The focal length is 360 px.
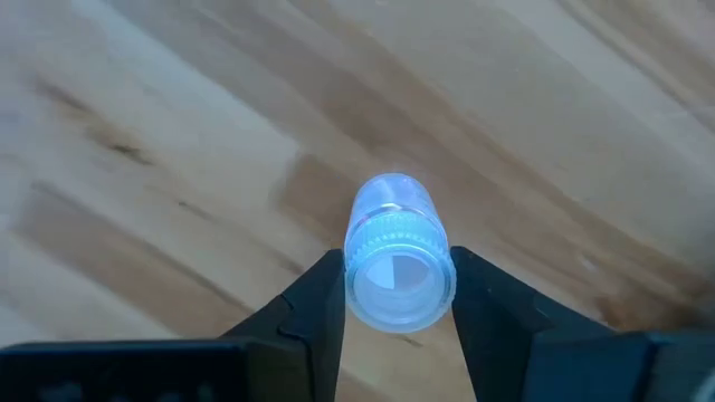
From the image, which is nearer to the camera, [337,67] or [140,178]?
[337,67]

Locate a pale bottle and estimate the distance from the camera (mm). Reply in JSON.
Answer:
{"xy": [393, 251], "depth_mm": 90}

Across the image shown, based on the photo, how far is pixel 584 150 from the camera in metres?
0.145

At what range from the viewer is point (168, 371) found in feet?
0.112

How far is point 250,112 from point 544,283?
0.152 metres

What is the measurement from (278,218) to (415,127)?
0.243ft

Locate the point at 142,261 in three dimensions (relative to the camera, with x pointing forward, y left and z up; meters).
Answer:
(0.184, 0.114, -0.031)

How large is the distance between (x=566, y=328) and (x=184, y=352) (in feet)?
0.191

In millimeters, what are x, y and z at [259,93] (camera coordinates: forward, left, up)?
(150, 43, 45)

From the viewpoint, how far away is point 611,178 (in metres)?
0.148

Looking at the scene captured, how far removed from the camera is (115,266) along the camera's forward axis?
0.611 ft

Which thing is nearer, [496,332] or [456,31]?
[496,332]

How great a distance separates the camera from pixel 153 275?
18.6 centimetres

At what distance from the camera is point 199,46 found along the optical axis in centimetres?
14.6

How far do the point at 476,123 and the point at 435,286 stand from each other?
0.262 ft

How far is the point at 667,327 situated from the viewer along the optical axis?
0.552ft

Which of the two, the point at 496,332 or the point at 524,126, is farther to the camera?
the point at 524,126

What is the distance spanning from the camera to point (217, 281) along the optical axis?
0.183 meters
